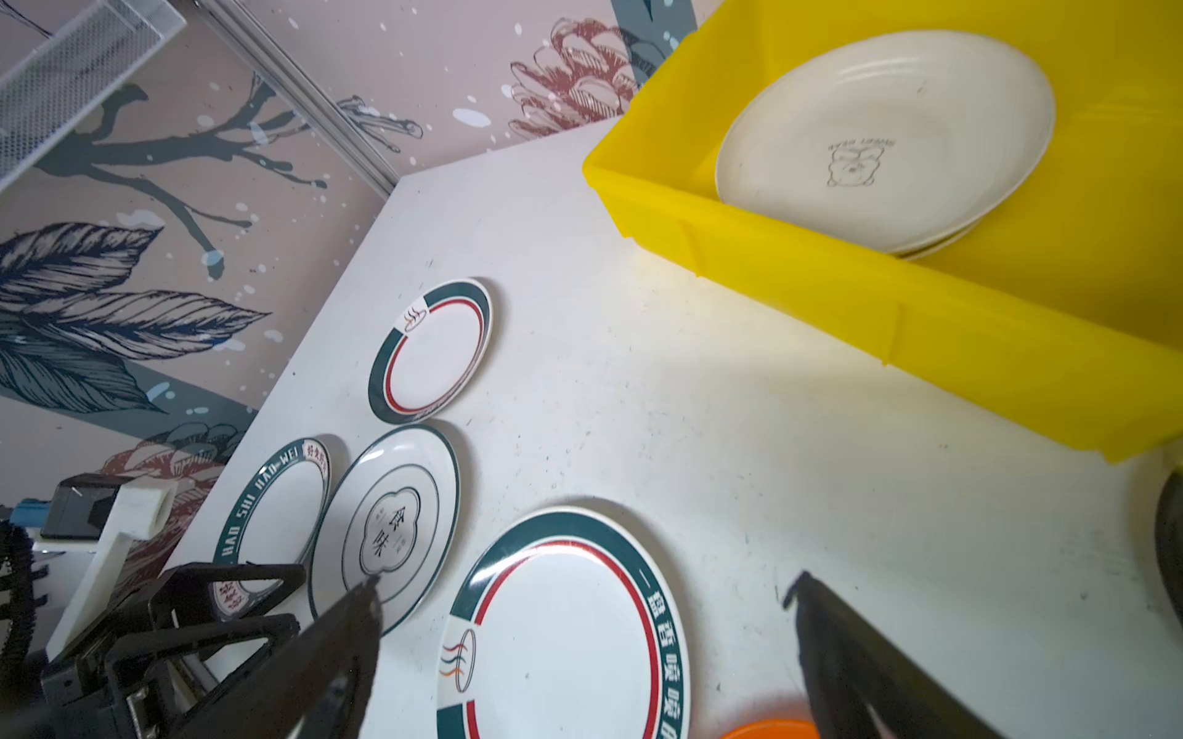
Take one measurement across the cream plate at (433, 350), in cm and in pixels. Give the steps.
Physical size ≈ 17.8 cm
Edge pixels: (388, 422), (475, 280)
Size in the image = √((475 - 388)² + (422 - 280)²) = 167 px
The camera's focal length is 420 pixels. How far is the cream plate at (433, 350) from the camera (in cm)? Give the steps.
Depth = focal length · physical size / size in the image = 420 · 17.8 / 167 = 44.8 cm
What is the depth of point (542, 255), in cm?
48.6
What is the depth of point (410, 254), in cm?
63.9
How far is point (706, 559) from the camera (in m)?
0.265
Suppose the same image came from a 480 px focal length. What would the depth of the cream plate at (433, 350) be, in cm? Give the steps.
Depth = focal length · physical size / size in the image = 480 · 17.8 / 167 = 51.2 cm
